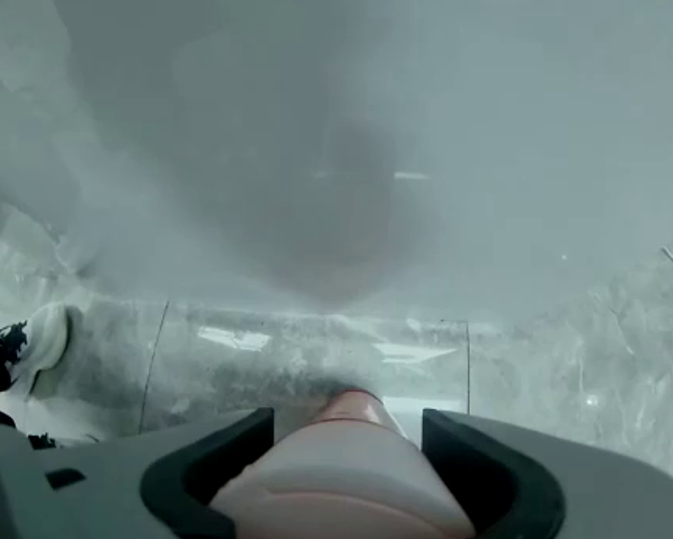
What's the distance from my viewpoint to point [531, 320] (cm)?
About 25 cm from the camera.

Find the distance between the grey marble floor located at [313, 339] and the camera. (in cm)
Depth: 26 cm.

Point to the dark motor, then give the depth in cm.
I can't spot any dark motor.

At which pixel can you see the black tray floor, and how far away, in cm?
No black tray floor in view, so I can't say.

